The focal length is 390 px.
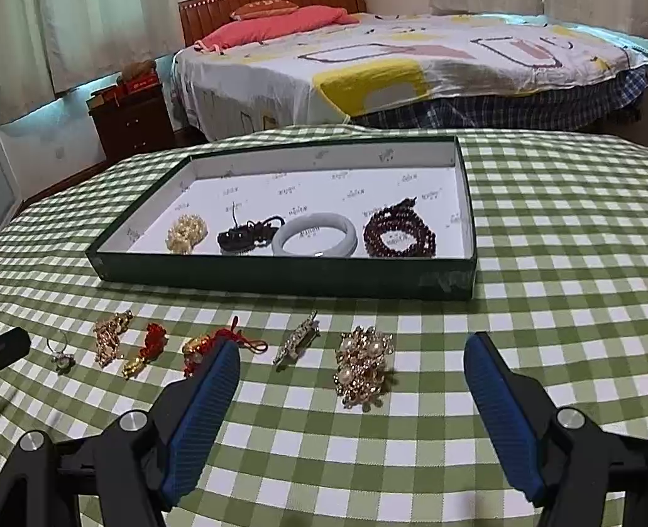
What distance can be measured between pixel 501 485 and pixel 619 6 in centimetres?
170.8

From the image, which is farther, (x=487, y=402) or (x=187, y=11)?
(x=187, y=11)

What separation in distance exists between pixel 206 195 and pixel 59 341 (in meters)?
0.238

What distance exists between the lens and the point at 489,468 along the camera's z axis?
0.497 feet

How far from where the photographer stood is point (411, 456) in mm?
167

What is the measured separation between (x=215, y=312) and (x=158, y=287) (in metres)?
0.075

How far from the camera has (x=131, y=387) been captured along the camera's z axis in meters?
0.228

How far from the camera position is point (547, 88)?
0.795 metres

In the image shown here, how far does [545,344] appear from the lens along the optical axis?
0.200 metres

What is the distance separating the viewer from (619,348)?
180mm

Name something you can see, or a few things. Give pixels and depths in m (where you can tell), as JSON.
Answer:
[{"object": "table", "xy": [614, 255], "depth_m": 0.244}, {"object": "dark green tray", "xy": [287, 280], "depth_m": 0.267}, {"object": "pale bangle", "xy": [315, 240]}, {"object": "dark red bead string", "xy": [400, 237]}]

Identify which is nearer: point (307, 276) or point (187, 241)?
point (307, 276)

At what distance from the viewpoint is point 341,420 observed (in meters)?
0.191

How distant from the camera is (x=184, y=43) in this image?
2.084m

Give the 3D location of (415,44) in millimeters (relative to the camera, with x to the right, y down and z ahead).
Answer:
(228, -559, 850)

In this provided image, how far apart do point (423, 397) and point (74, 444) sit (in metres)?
0.169

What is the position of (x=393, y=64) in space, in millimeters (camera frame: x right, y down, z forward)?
(124, -363, 629)

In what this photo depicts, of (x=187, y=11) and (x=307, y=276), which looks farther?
(x=187, y=11)
